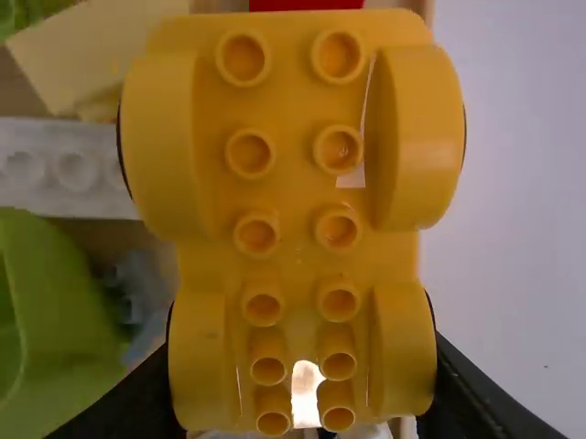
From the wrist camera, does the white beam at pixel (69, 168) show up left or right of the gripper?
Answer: left
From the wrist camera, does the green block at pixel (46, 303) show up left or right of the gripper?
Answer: left
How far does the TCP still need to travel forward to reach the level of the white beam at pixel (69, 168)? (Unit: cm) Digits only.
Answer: 4.2
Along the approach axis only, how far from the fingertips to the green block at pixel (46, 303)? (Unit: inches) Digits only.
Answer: 0.4
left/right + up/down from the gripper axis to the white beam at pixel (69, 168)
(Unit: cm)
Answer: left: 7.6 / up: 3.8
